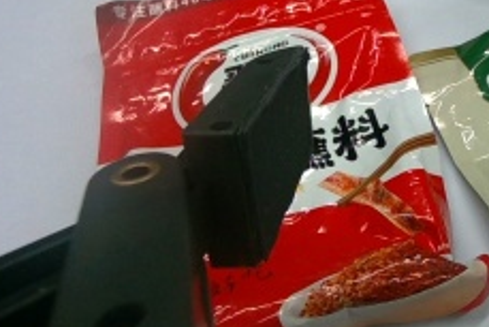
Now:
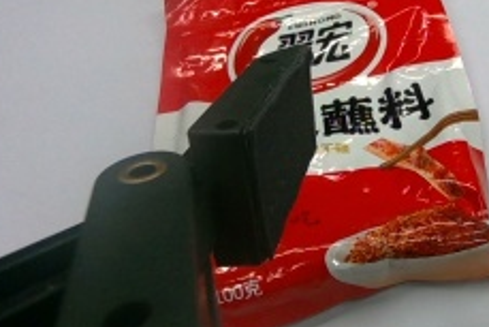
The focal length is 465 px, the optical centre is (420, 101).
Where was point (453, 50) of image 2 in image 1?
[406, 70]
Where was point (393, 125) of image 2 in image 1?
[349, 156]
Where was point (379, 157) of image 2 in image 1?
[334, 193]
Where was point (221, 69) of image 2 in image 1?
[165, 109]
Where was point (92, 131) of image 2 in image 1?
[28, 190]
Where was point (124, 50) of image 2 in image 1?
[61, 95]
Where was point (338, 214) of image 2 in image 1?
[292, 263]
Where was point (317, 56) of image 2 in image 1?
hidden
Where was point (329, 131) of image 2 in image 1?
hidden
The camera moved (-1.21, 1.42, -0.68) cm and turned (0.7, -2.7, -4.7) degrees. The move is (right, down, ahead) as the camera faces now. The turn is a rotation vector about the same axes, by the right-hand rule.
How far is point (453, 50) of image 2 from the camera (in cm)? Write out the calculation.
In image 1: (406, 70)
Lens distortion: small
Without the rotation = (406, 70) rotated by (-0.7, 2.7, 4.7) degrees = (430, 76)
Disparity in y = 76 - 50 = 26 px
Pixels from centre = 76 - 101 = -25 px
Depth = (focal length * move down - pixels from centre * move ahead) / disparity = (465 * 1.42 - (-25) * (-0.68)) / 26 = (660.3 - 17) / 26 = 643.3 / 26 = 24.7 cm
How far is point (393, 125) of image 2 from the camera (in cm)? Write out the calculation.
In image 1: (349, 156)
Lens distortion: small
Without the rotation = (349, 156) rotated by (-0.7, 2.7, 4.7) degrees = (367, 156)
Disparity in y = 156 - 125 = 31 px
Pixels from centre = 156 - 101 = 55 px
Depth = (focal length * move down - pixels from centre * move ahead) / disparity = (465 * 1.42 - 55 * (-0.68)) / 31 = (660.3 - (-37.4)) / 31 = 697.7 / 31 = 22.5 cm
